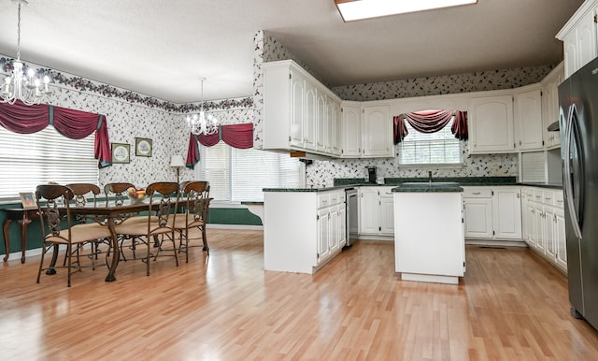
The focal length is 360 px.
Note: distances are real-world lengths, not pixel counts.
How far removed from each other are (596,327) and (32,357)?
3347 millimetres

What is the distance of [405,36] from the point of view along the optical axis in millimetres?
4355

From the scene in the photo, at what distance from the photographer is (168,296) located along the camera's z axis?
314 centimetres

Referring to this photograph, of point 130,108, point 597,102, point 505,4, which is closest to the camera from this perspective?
point 597,102

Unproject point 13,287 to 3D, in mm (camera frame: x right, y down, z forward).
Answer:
(-2776, 1041, 3463)

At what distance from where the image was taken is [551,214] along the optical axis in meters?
3.77

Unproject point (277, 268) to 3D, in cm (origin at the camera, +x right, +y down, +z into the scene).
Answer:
(-24, 99, 399)

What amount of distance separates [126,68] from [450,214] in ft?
16.3

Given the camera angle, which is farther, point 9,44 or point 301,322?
point 9,44

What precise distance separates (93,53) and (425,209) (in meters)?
4.60

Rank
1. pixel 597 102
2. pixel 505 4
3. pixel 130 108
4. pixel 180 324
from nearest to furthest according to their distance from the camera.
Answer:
1. pixel 597 102
2. pixel 180 324
3. pixel 505 4
4. pixel 130 108

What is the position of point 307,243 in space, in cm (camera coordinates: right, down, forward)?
(10, 68, 386)

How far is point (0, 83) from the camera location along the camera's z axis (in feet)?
15.3

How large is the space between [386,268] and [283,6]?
3.00 m

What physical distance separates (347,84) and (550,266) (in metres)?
4.25

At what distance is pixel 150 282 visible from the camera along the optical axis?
3605 mm

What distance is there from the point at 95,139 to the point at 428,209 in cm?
534

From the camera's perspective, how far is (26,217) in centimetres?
462

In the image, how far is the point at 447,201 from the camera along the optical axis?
3385mm

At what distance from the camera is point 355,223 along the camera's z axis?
18.1ft

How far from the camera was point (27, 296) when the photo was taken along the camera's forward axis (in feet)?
10.5

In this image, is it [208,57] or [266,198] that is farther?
[208,57]

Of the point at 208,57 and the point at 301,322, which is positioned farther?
the point at 208,57
